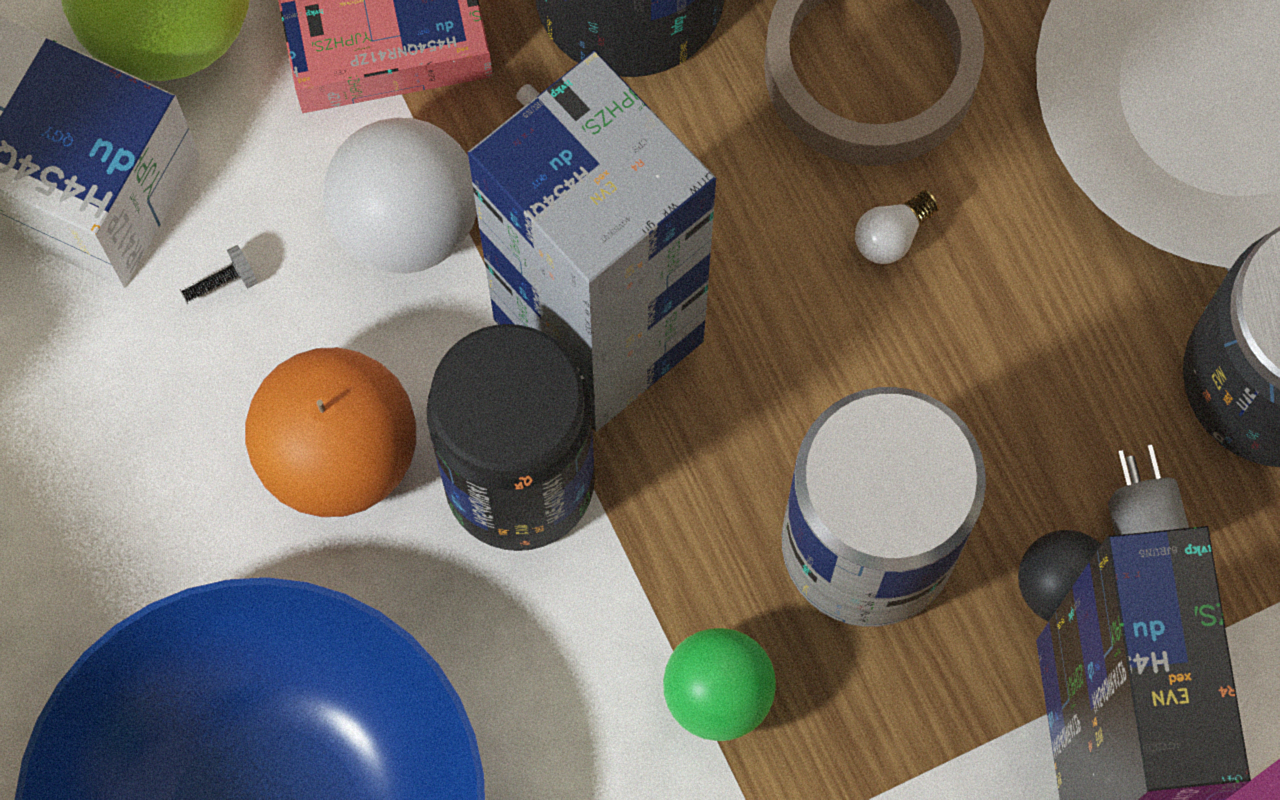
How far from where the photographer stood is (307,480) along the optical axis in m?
1.112

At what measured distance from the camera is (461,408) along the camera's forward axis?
1.047m

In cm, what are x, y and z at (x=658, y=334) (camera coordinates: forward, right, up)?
(112.0, 0.8, 2.7)

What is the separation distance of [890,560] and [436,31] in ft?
1.075

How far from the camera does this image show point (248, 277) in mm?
1180

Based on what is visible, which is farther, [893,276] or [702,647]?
[893,276]

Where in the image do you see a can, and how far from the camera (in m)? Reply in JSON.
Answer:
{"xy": [881, 505], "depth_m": 1.052}

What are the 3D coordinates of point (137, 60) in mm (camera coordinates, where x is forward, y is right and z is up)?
(1174, -216, 146)

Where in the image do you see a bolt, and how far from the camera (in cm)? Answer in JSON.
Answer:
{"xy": [223, 276], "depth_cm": 118.4}

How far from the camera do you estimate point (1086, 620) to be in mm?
1031

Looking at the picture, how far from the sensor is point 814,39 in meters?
1.229

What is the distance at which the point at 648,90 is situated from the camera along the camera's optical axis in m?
1.222

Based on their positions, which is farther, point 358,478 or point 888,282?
point 888,282

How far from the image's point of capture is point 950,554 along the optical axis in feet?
3.471

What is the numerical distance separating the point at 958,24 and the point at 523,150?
28.2cm

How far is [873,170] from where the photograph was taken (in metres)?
1.211

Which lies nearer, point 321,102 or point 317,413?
point 317,413

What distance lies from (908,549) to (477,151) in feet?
0.737

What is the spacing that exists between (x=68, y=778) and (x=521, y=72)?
0.369 meters
